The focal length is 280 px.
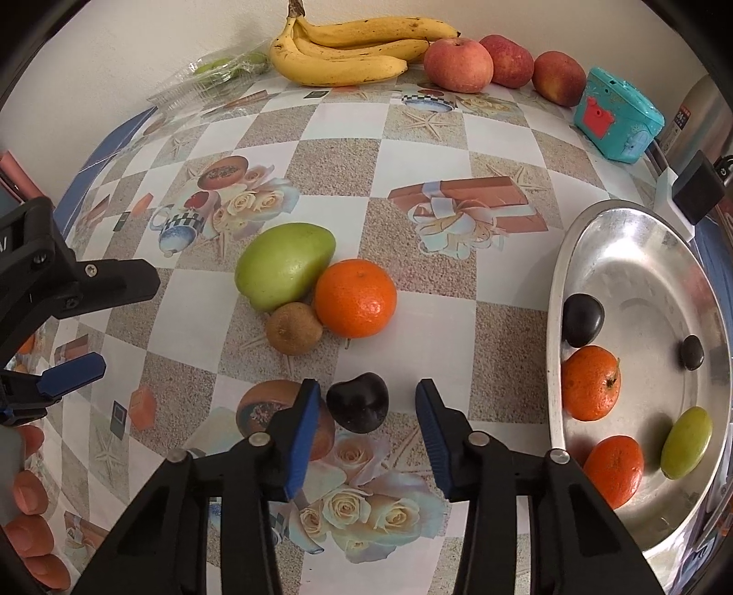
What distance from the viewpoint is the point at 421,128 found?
0.19 meters

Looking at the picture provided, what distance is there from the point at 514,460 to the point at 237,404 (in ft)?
0.42

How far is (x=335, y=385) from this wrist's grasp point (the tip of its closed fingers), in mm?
21

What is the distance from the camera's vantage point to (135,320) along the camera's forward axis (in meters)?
0.16

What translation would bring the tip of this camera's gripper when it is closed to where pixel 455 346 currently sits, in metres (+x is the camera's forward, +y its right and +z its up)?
(0.004, 0.043, 0.021)

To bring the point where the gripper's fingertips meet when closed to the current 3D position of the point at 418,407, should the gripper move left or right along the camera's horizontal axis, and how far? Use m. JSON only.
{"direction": "right", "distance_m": 0.022}

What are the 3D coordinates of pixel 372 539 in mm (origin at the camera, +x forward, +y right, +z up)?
(103, 3, -108)

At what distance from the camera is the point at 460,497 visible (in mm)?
64

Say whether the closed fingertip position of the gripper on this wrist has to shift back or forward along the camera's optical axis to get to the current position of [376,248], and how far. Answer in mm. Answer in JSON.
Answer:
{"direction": "forward", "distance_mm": 25}

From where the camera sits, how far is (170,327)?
0.15 m

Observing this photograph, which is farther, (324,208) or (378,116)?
(378,116)

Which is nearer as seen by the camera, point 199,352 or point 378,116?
point 199,352

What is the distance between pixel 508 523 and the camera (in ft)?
0.14

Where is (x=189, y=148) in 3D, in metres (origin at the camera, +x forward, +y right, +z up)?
(0.218, -0.187, 0.178)

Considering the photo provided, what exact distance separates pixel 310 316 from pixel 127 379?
151 millimetres

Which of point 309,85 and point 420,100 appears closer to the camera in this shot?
point 420,100

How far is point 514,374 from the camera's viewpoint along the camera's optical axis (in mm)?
125

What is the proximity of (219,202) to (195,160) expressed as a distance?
91mm

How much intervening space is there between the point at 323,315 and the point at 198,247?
0.12m

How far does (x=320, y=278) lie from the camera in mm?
121

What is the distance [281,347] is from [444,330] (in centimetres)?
7.9

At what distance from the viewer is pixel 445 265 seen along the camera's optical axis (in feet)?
0.48

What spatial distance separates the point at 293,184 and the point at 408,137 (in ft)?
0.31

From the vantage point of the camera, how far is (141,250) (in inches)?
7.06

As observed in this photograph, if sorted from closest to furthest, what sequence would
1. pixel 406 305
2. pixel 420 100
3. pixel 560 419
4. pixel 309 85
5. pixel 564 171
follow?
pixel 560 419
pixel 406 305
pixel 564 171
pixel 420 100
pixel 309 85

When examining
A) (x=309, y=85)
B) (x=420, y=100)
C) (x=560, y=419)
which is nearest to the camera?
(x=560, y=419)

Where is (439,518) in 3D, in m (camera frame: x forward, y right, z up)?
(0.105, 0.035, -0.097)
